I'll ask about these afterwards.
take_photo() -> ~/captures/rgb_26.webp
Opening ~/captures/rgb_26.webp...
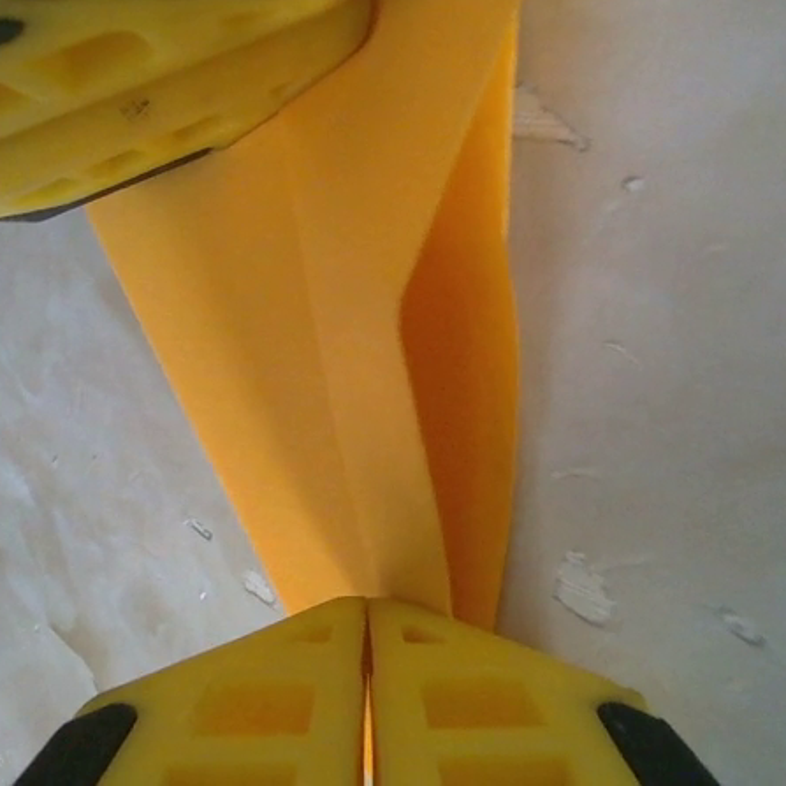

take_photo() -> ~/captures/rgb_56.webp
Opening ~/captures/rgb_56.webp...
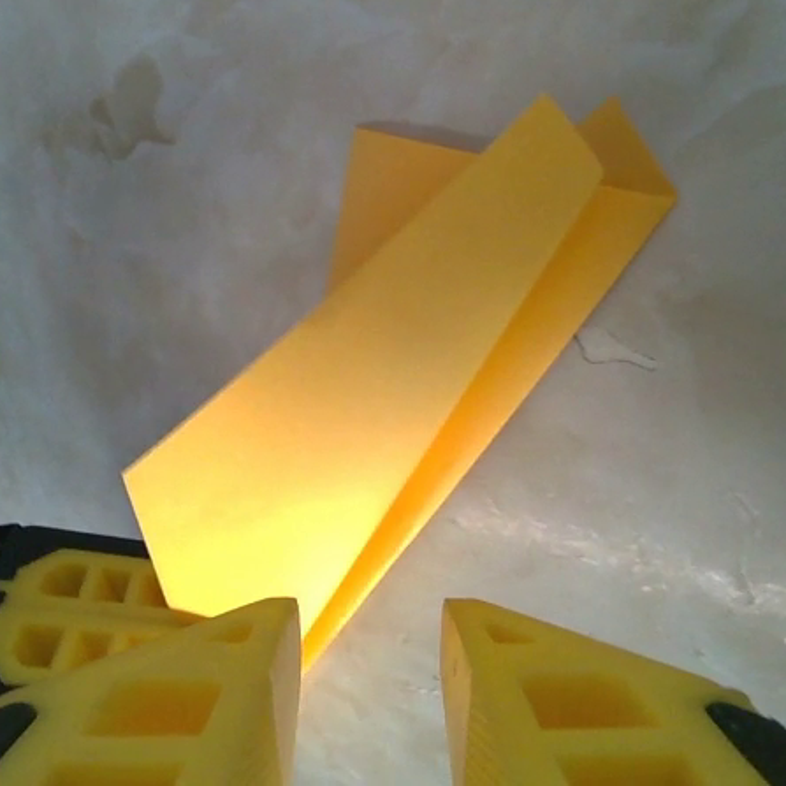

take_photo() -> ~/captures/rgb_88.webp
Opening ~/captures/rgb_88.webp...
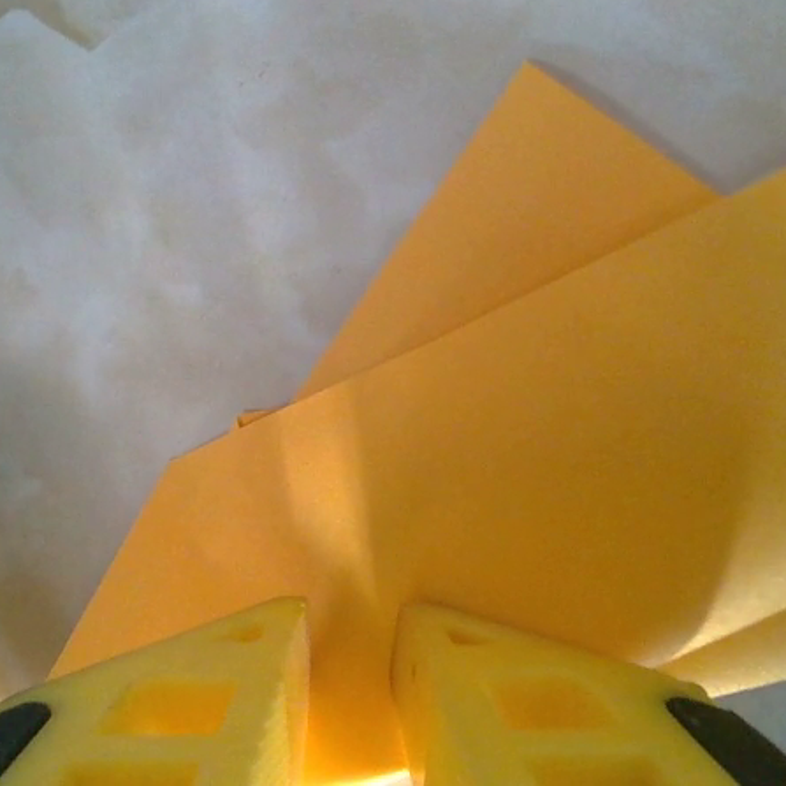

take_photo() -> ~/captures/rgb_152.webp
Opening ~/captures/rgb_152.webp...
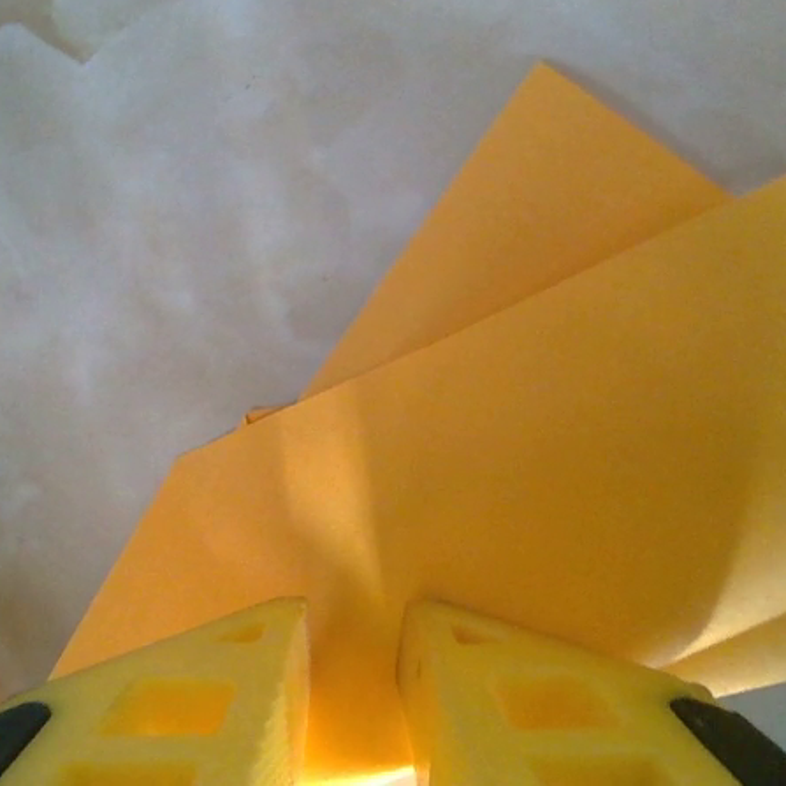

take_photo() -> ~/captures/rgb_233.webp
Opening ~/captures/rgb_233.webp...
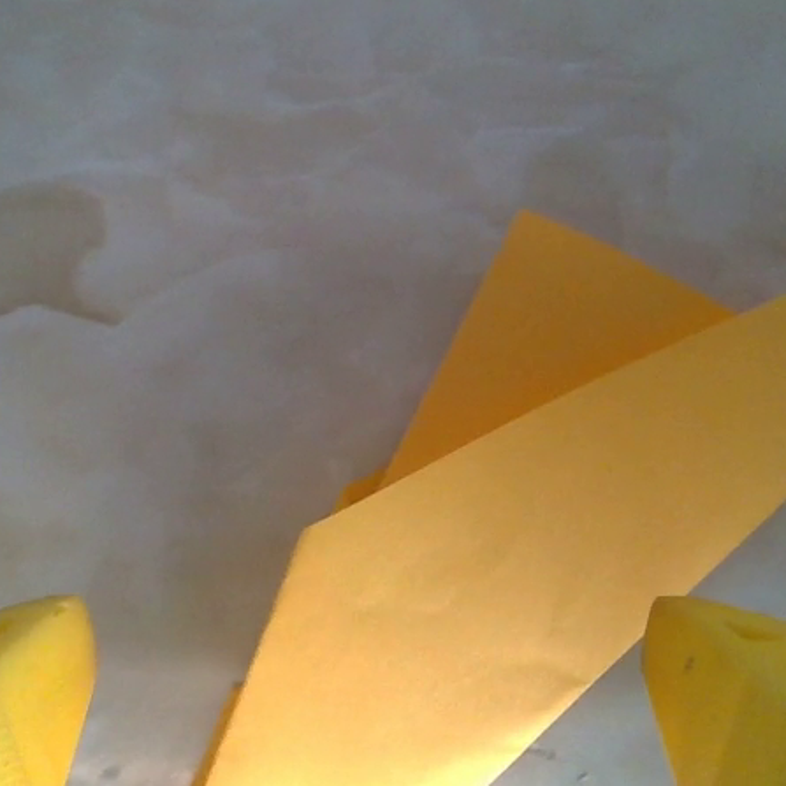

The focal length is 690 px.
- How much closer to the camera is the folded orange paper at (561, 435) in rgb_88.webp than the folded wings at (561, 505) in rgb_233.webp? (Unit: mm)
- 30 mm
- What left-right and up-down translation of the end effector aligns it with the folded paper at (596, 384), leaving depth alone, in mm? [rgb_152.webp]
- right: 24 mm, up: 38 mm
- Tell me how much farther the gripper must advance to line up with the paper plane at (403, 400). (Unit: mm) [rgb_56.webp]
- roughly 42 mm
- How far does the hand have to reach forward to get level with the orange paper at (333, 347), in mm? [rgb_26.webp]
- roughly 18 mm
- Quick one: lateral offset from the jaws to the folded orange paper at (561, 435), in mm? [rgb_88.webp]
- right: 22 mm
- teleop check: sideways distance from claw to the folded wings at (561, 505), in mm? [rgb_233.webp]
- right: 30 mm
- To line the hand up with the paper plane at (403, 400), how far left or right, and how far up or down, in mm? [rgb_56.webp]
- right: 6 mm, up: 13 mm
